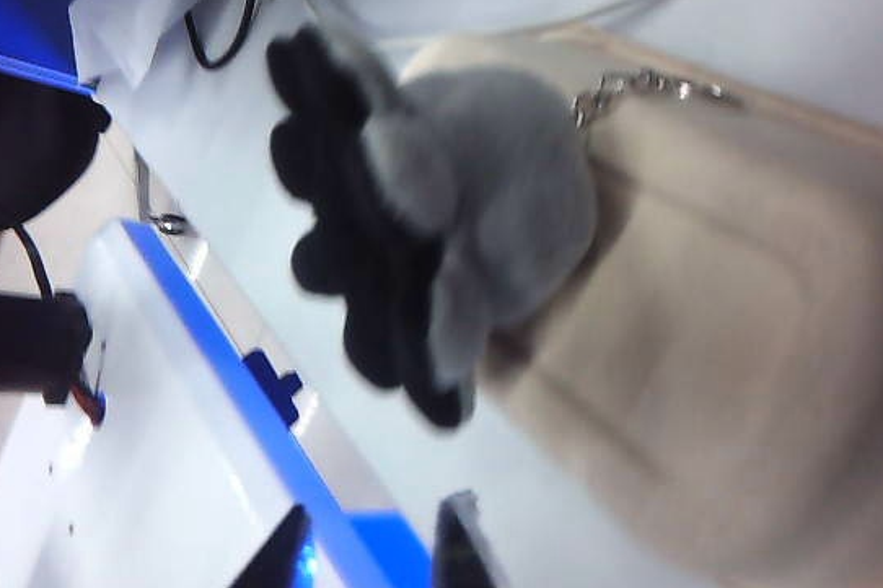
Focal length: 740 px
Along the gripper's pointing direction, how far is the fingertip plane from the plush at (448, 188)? It's 1.8 inches.
